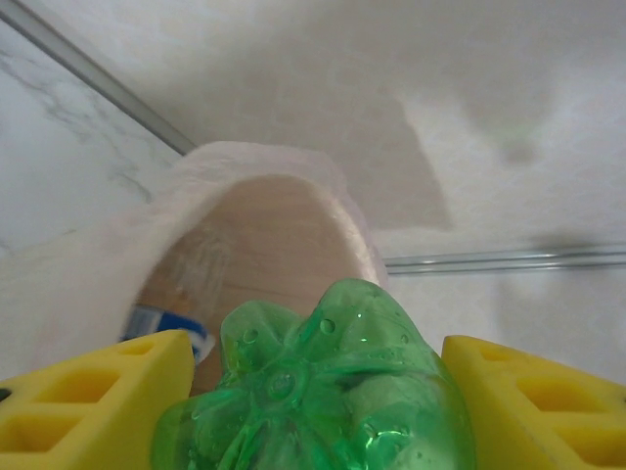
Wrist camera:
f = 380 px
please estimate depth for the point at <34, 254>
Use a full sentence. The camera depth at the point at <34, 254> is 0.287 m.
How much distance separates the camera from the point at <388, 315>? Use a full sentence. The distance between the lens and the point at <388, 315> is 0.089 m.
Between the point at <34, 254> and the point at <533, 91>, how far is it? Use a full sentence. Taking depth into account, the point at <533, 91> and the point at <34, 254> are 0.470 m apart.
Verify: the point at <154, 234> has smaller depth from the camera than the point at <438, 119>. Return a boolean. True
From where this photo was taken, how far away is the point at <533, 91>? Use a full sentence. The distance from the camera to the point at <533, 91> is 0.381 m.
